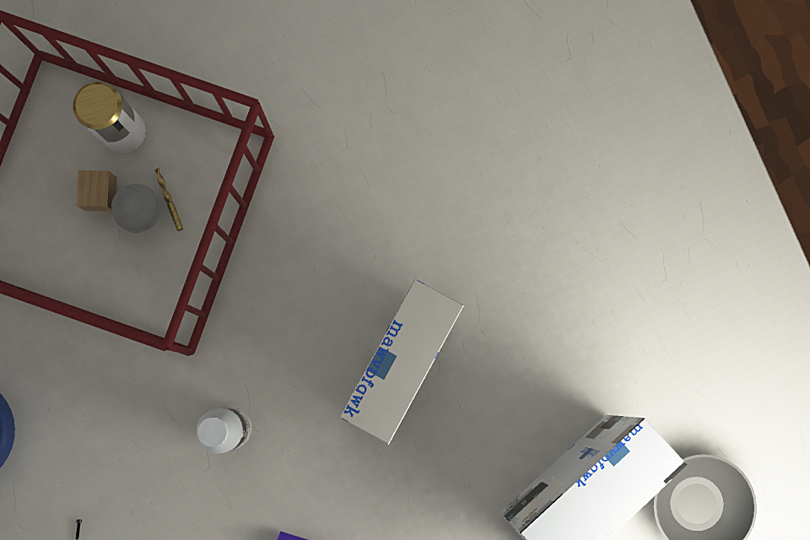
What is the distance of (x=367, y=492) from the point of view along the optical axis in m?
1.36

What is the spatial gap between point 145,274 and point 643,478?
24.35 inches

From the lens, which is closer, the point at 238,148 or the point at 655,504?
the point at 238,148

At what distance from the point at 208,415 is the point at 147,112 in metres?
0.39

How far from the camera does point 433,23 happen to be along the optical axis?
4.656 feet

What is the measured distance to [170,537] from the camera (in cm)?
134.9

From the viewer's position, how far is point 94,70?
1.40 meters

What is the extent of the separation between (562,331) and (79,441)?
0.58 m

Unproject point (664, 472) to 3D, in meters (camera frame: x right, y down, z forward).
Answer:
(0.256, 0.200, 1.157)

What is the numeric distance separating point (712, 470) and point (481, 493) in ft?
0.88

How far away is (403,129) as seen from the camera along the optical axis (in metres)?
1.41

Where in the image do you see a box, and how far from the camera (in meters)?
(596, 483), 1.155 meters

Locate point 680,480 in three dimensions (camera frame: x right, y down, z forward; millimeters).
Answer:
(319, 244, 1358)

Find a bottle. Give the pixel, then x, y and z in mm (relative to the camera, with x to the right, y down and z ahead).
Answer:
(224, 429), at (-187, 165, 1213)

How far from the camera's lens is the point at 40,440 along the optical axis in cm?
135.9

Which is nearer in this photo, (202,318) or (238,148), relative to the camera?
(238,148)

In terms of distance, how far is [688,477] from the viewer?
1.36 m

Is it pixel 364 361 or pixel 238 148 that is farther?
pixel 364 361

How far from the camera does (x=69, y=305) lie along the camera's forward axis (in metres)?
1.37
